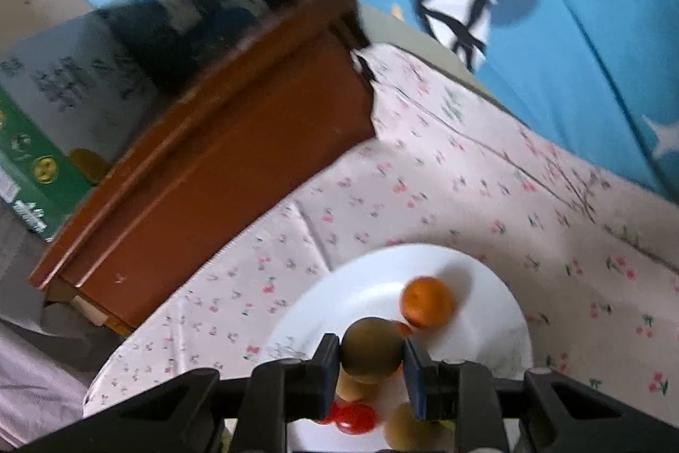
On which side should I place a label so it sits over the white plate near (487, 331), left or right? Right
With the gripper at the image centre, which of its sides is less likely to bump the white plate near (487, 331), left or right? Left
